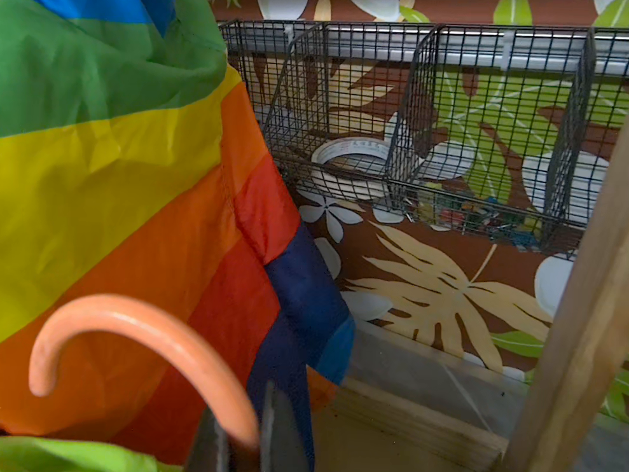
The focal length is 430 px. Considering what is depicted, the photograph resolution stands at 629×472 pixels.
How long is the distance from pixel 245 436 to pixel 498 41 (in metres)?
0.40

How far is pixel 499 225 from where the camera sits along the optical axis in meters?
0.38

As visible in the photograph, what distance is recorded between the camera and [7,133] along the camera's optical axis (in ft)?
0.48

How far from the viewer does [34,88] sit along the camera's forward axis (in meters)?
0.15

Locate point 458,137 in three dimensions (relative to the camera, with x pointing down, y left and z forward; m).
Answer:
(-0.102, -0.148, 0.490)

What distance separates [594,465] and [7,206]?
1.994 ft

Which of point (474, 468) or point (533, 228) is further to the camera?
point (474, 468)

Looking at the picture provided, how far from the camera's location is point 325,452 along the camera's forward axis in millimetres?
524

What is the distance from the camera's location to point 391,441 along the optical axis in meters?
0.54

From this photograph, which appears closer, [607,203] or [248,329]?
[607,203]

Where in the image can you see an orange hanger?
(145, 321)

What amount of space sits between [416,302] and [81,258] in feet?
1.72

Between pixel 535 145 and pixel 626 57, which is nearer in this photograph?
pixel 626 57

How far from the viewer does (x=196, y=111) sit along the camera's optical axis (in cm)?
26.0

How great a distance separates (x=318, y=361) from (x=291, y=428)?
0.37 metres

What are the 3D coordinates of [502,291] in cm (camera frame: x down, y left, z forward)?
(5.6, -21.4, 57.9)

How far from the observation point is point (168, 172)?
24.2 centimetres

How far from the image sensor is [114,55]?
184 millimetres
